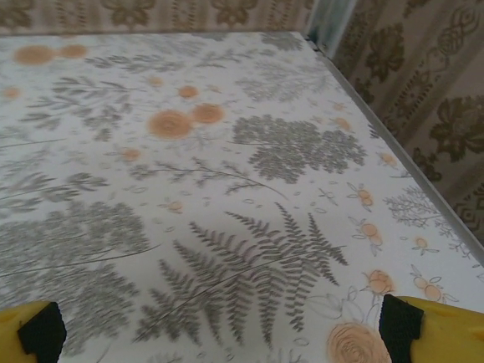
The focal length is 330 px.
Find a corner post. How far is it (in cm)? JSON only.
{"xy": [330, 18], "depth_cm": 46.3}
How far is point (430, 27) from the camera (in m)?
0.340
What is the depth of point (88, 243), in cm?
22.6
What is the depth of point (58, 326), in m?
0.093
